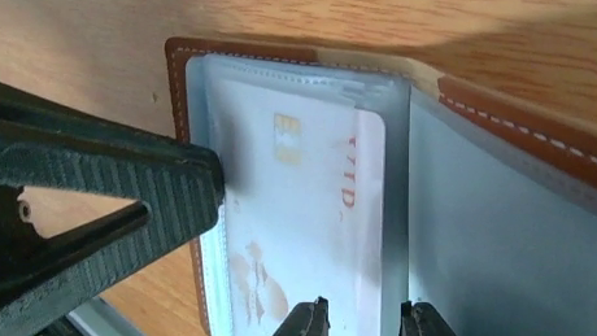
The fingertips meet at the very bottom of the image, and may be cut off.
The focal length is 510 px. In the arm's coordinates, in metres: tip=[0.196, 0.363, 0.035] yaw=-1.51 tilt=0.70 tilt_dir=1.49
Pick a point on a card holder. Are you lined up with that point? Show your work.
Card holder: at (536, 228)
Where the gripper would land, going straight down: (412, 290)
Offset right in the image ≈ 0.023 m
Offset up in the image ≈ 0.023 m
Image right, in the arm's axes = (cos(yaw), sin(yaw)) = (cos(-1.51), sin(-1.51)) = (0.061, -0.998)
Image up, in the arm's axes = (-sin(yaw), cos(yaw)) = (0.998, 0.061)
Move = offset right × image right + offset up × image up = 0.023 × (0.061, -0.998) + 0.023 × (0.998, 0.061) = (0.024, -0.022) m
Goal = tip + move = (0.196, 0.363) + (0.024, -0.022) = (0.220, 0.341) m
Distance to move = √(0.024² + (-0.022)²) = 0.033 m
Lined up (within 0.02 m)? 0.033 ≥ 0.02, so no
